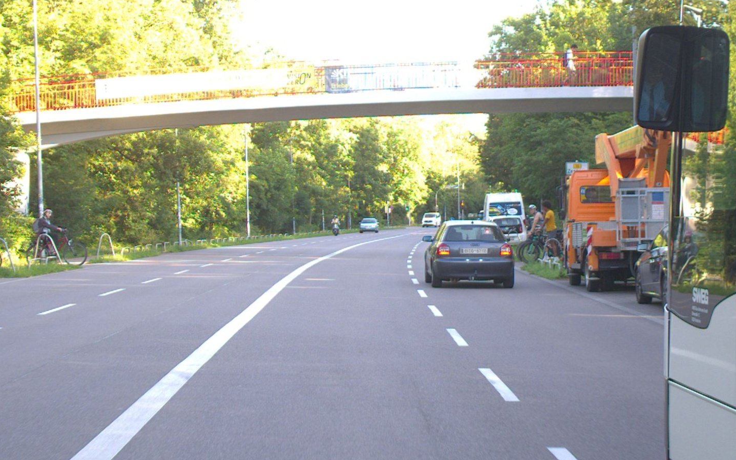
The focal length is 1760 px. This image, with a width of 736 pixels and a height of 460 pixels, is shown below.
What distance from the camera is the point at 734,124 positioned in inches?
295

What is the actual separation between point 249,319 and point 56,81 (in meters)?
50.1

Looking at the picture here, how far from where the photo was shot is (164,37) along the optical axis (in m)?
78.0

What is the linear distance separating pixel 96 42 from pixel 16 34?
4046mm

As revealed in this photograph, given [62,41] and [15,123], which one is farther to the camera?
[62,41]

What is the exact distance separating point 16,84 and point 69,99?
12651 millimetres

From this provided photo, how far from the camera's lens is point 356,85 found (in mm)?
64583

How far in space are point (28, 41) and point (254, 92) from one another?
13705 mm

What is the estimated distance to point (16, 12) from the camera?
241 feet

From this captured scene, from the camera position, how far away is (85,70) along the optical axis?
238ft

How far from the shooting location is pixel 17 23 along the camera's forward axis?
71.3 metres

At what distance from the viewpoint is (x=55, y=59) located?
71.3 m

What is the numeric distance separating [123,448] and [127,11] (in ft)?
214

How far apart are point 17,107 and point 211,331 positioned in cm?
3817

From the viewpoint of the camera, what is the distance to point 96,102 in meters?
64.4

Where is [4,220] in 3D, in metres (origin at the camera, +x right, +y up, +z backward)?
(-11.88, 0.31, -57.51)

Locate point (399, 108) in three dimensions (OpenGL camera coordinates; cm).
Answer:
(117, 446, -6563)

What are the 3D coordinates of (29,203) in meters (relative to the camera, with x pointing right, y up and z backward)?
(-11.64, 0.89, -60.38)

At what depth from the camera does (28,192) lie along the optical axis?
191 ft
